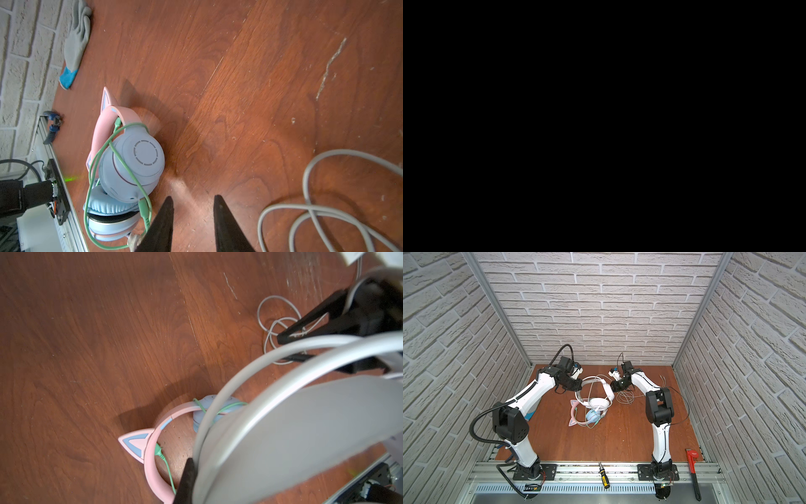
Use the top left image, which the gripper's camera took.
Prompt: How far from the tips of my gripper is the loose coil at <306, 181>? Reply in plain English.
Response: Approximately 111 mm.

